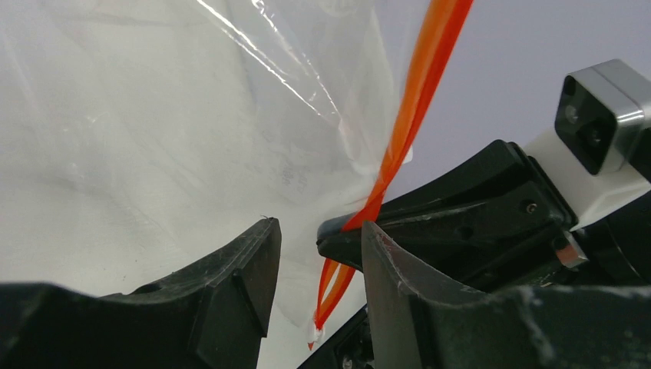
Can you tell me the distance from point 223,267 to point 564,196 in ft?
0.574

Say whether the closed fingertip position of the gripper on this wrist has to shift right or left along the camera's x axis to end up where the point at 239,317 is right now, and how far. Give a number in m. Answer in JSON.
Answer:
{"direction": "left", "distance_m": 0.021}

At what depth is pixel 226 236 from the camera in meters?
0.417

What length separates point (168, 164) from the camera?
0.369 meters

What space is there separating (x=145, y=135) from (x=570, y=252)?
1.244ft

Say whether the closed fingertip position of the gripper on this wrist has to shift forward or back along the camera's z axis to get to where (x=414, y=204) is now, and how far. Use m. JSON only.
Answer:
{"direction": "forward", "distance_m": 0.044}

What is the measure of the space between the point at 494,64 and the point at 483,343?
2.818 ft

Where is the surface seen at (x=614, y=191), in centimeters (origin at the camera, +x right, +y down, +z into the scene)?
(13.4, 0.1, 15.5)

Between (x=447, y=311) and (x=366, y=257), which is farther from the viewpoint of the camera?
(x=366, y=257)

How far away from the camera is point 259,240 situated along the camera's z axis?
118 millimetres

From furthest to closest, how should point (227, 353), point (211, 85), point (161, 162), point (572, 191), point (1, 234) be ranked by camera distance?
point (211, 85) > point (161, 162) > point (1, 234) > point (572, 191) > point (227, 353)

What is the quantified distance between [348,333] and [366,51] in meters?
0.554

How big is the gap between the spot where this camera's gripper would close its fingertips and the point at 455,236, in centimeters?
7.6

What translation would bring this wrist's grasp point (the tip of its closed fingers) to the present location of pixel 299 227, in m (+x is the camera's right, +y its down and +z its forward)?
(-0.045, 0.047, 0.399)

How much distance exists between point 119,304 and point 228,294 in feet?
0.142

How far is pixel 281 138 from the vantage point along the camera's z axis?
1.801 feet

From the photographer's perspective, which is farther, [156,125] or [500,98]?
[500,98]

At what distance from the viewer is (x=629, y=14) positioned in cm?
64.8

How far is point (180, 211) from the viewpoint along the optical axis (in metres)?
0.370

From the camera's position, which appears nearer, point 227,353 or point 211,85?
point 227,353

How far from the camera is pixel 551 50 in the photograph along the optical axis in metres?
0.706

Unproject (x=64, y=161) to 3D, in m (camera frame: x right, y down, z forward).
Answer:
(-0.230, -0.024, 0.285)

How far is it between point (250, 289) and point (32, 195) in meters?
0.263

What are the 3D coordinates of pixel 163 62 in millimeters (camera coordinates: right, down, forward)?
(-198, -150, 394)

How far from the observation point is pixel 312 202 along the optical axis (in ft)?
1.948

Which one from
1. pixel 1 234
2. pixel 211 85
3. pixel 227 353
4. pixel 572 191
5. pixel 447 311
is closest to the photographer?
pixel 447 311

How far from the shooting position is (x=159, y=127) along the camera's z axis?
1.213ft
